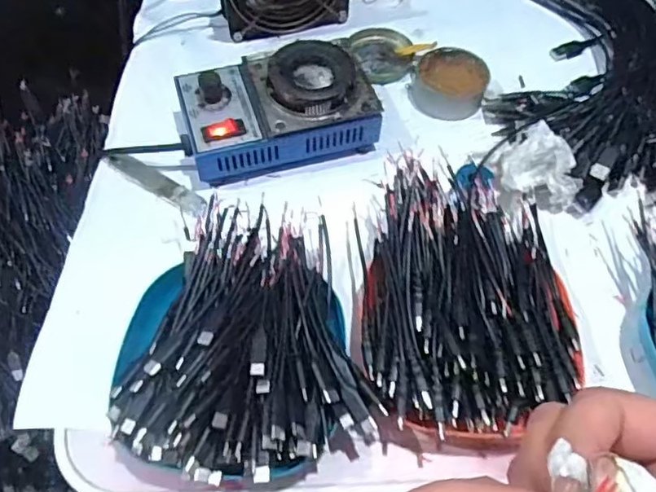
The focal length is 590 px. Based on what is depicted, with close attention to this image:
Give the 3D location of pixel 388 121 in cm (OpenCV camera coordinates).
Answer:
(5.3, -11.0, 51.9)

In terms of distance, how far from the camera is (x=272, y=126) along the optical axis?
45.0cm

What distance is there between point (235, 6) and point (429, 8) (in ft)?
0.647

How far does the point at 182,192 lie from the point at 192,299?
12.9cm

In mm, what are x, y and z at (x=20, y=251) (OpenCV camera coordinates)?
(-376, 6, 721)

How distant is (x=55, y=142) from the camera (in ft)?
2.454

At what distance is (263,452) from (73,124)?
0.597 metres

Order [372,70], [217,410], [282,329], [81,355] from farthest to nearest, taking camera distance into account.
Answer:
[372,70] → [81,355] → [282,329] → [217,410]

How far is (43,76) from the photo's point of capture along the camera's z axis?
0.770m

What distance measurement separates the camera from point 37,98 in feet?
2.511

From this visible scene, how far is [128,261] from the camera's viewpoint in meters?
0.434

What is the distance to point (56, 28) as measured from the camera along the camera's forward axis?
766mm

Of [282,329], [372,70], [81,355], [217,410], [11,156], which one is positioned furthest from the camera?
[11,156]

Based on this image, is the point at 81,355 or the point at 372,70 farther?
the point at 372,70

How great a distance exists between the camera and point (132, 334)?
367 millimetres

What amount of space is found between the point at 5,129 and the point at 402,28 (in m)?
0.515

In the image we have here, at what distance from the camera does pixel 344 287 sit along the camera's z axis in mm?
423

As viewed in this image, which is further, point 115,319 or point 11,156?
point 11,156

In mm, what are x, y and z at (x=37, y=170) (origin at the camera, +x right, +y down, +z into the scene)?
(-359, -93, 728)

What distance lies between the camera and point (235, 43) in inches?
22.14

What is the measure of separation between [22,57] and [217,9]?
1.110 ft

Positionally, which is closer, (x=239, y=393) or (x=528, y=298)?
(x=239, y=393)

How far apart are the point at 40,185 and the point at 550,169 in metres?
0.593
